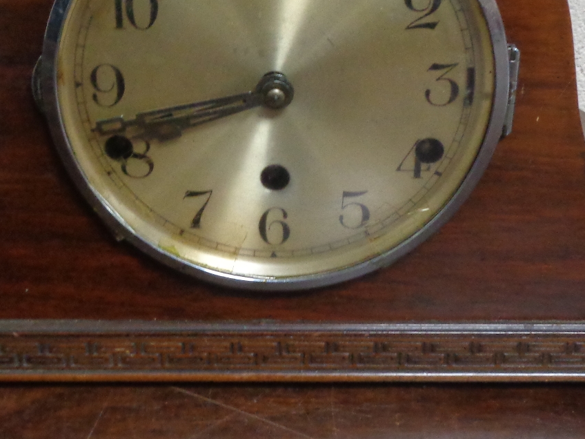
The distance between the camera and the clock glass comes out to 19.3 inches.
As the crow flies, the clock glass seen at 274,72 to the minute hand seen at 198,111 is 1.3 inches.
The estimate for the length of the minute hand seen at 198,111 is 2.9 inches.
